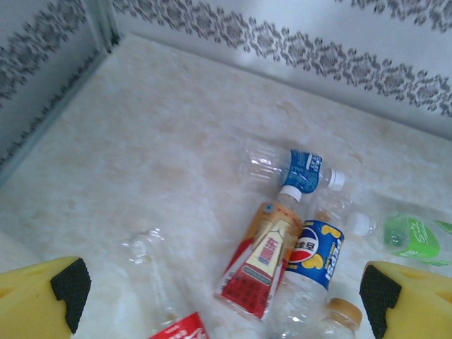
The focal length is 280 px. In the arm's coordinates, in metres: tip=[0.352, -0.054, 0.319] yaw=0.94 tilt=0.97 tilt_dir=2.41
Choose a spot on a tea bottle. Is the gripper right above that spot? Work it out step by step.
Tea bottle: at (261, 261)
Spot straight below the gripper: (190, 310)
Gap right in the image ~ 0.079 m
Gap up in the image ~ 0.051 m
Image right, in the arm's axes = (cos(yaw), sin(yaw)) = (cos(0.94), sin(0.94)) = (0.590, 0.808)
Image up, in the arm's axes = (-sin(yaw), cos(yaw)) = (-0.808, 0.590)
Move = gap right * image right + gap up * image up = 0.079 * (0.590, 0.808) + 0.051 * (-0.808, 0.590) = (0.005, 0.094) m
Goal = tip + move = (0.352, -0.054) + (0.005, 0.094) = (0.357, 0.040) m
Length of the move = sqrt(0.005**2 + 0.094**2) = 0.094 m
Lined up (within 0.02 m)? 0.094 >= 0.02, so no
